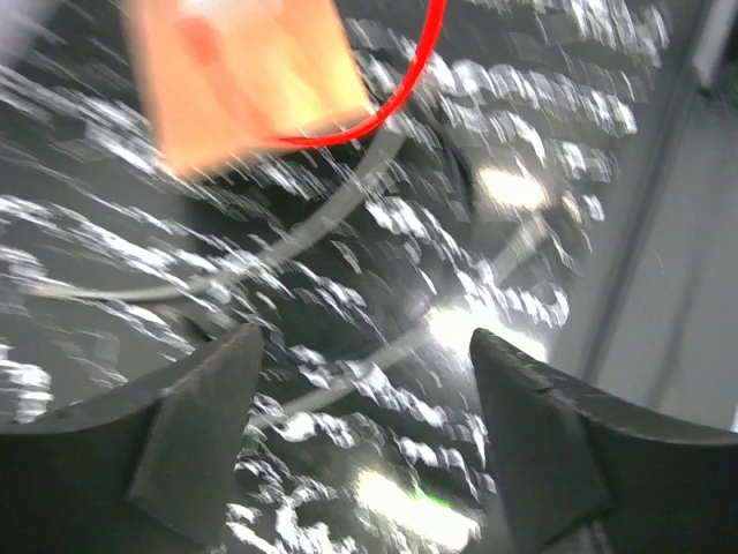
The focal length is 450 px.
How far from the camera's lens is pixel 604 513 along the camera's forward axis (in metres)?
0.070

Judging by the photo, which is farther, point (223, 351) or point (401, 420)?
point (401, 420)

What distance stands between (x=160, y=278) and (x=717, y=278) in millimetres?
528

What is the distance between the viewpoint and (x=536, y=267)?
16.65 inches

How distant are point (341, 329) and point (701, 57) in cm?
46.6

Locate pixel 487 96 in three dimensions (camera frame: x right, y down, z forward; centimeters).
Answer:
(12.2, -19.4, 47.0)

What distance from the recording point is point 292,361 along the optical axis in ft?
1.373

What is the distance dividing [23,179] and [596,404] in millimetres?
602

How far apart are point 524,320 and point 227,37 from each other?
1.437 feet

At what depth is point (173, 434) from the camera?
8.9 cm

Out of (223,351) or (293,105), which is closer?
(223,351)

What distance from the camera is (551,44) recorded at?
18.87 inches

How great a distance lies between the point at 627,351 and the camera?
39.7cm

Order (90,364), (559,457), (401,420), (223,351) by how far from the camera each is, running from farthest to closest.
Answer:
(90,364)
(401,420)
(223,351)
(559,457)

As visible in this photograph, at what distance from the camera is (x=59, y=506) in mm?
60

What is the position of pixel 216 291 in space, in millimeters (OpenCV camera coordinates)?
(-152, 10, 441)

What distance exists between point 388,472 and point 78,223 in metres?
0.403

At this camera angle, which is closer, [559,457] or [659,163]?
[559,457]

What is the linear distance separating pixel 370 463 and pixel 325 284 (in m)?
0.167

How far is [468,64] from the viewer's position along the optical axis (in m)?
0.481

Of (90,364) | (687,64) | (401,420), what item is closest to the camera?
(401,420)

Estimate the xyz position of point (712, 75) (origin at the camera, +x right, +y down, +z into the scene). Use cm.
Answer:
(34.7, -20.9, 45.2)

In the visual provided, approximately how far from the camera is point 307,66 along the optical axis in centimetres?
48.1
